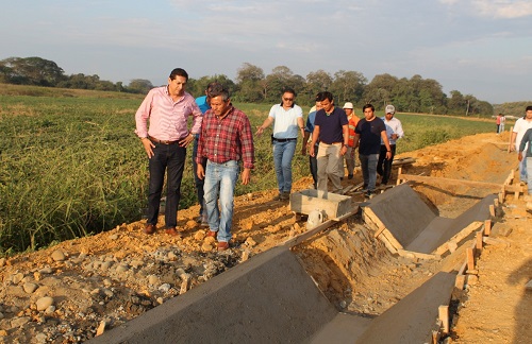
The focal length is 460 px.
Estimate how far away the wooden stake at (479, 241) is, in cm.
542.6
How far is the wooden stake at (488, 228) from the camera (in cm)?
594.1
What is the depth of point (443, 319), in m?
3.493
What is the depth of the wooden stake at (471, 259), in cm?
482.2
